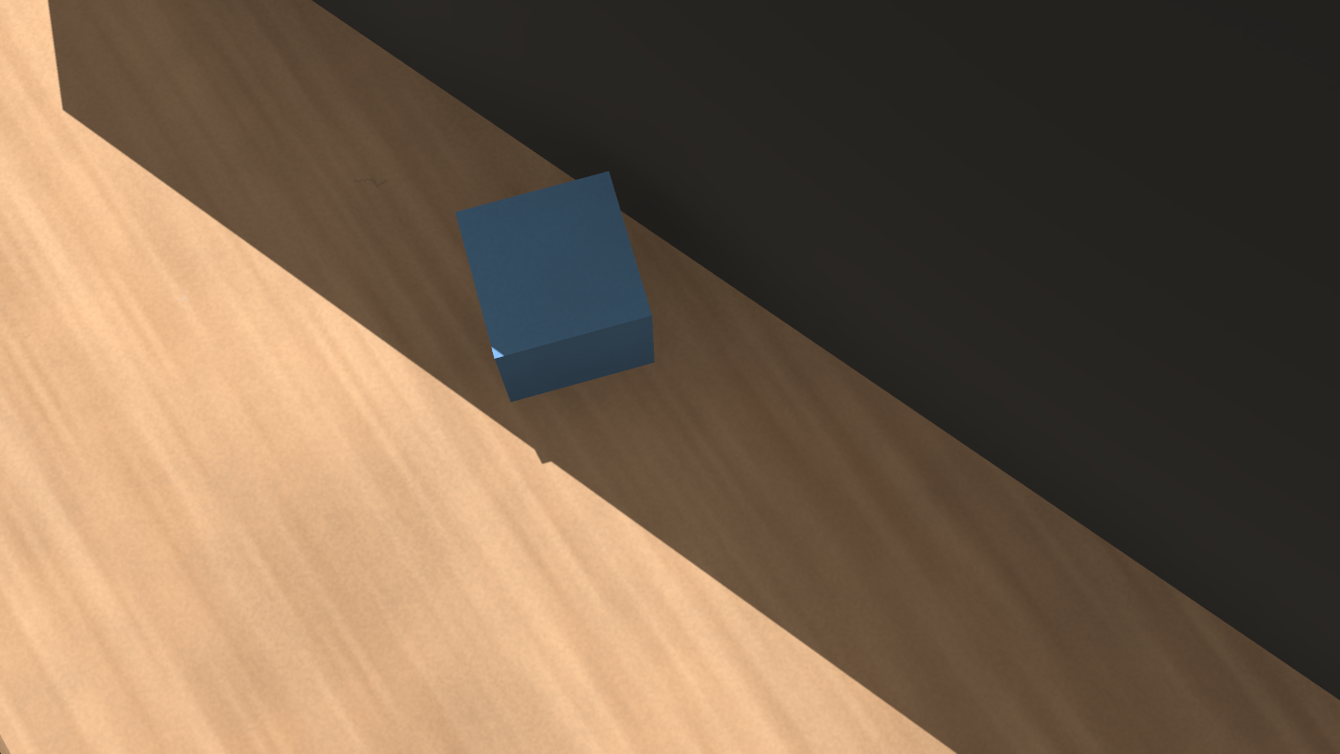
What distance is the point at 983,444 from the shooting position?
11.46 inches

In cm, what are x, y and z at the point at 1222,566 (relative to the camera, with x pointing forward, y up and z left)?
(26.7, -3.1, -9.0)

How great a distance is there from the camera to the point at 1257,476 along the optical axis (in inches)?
9.00

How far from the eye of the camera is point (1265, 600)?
0.267m

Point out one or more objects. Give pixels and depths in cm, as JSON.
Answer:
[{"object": "cube", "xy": [558, 286], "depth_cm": 27.8}]

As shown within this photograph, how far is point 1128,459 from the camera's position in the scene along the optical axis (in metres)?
0.254

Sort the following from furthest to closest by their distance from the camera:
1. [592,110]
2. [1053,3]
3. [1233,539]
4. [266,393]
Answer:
1. [266,393]
2. [592,110]
3. [1233,539]
4. [1053,3]

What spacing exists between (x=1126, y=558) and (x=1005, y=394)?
49 millimetres

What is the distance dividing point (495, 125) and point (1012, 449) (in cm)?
11.6

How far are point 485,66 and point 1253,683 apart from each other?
0.569ft

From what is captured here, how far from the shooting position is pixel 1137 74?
165 millimetres

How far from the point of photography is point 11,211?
312 mm

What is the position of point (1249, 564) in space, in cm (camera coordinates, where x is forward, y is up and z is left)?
(25.8, -3.0, -9.2)

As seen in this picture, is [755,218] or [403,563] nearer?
[755,218]

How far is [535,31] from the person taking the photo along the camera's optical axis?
26.1cm

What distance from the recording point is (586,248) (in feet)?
0.918

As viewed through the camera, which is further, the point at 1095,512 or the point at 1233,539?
the point at 1095,512

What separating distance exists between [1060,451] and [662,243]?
0.281ft
